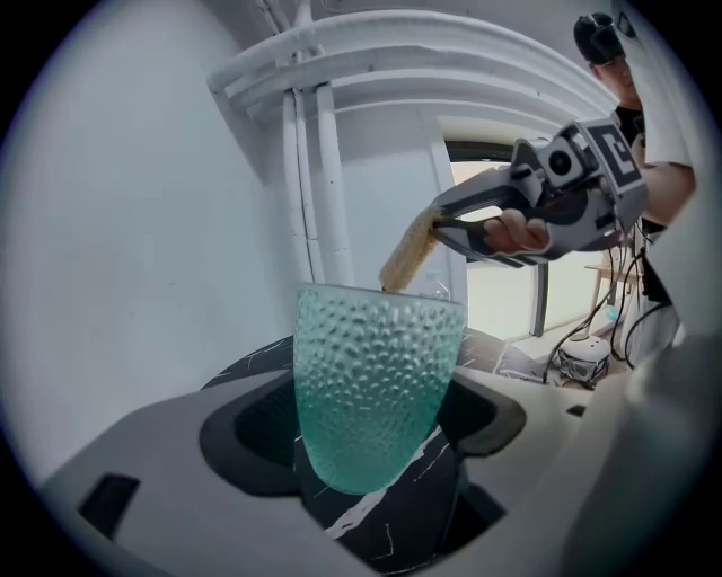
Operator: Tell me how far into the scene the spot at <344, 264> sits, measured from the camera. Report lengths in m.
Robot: 0.731 metres.
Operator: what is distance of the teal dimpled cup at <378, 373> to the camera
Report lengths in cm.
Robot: Close to 5.8 centimetres.
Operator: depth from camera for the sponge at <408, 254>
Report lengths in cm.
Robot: Roughly 13.8 centimetres from the viewpoint.
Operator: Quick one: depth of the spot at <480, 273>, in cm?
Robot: 114.8 centimetres.
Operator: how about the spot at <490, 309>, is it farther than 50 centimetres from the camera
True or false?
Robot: True.
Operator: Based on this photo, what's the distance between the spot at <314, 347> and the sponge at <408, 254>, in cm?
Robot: 10.8 centimetres
